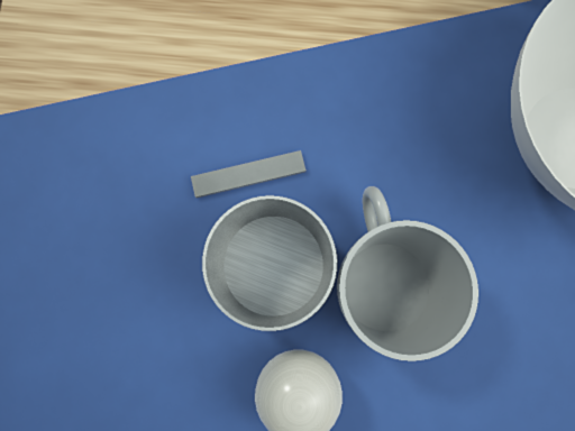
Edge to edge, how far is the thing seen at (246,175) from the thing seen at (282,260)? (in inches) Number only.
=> 1.2
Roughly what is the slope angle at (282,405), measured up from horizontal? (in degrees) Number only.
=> 21
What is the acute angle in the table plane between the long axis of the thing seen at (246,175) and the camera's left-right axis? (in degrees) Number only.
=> 14
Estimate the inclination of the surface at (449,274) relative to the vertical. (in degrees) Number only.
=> 5
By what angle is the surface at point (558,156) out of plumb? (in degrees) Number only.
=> 90
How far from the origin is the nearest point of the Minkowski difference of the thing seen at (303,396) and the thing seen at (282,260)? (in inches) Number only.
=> 0.9
